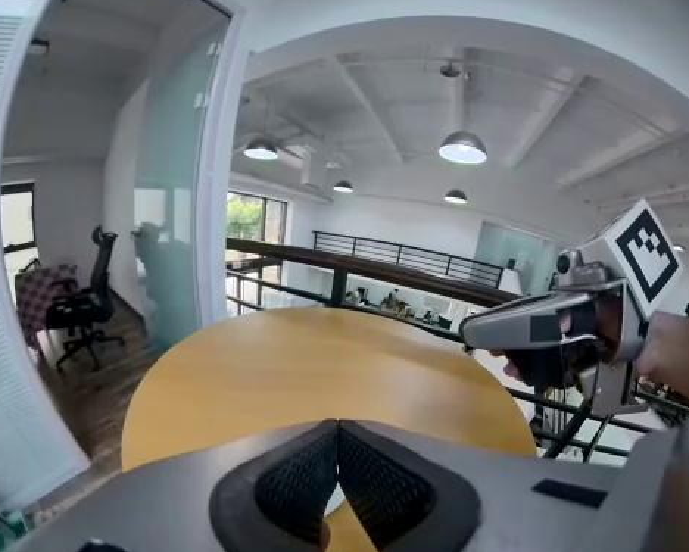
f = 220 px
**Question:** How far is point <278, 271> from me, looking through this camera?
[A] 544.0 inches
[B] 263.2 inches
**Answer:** [B] 263.2 inches

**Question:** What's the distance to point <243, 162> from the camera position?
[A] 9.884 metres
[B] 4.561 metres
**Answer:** [B] 4.561 metres

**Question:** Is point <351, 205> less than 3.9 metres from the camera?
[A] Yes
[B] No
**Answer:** [B] No

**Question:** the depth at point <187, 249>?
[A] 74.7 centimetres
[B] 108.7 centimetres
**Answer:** [B] 108.7 centimetres

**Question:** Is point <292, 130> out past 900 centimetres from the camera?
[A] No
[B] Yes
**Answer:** [A] No

